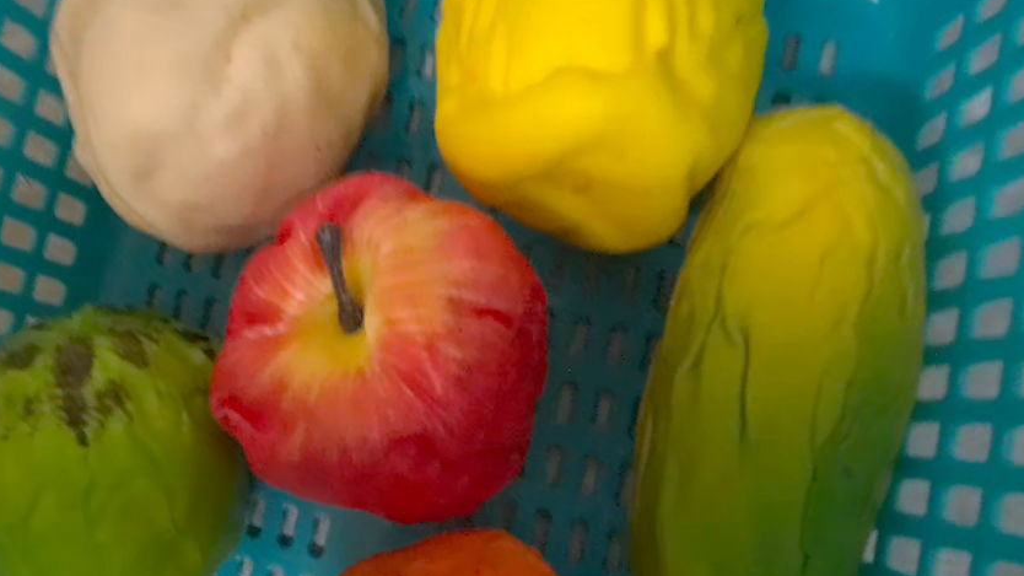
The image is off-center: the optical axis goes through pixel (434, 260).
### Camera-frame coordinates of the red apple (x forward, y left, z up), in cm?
[14.9, 0.5, -0.8]

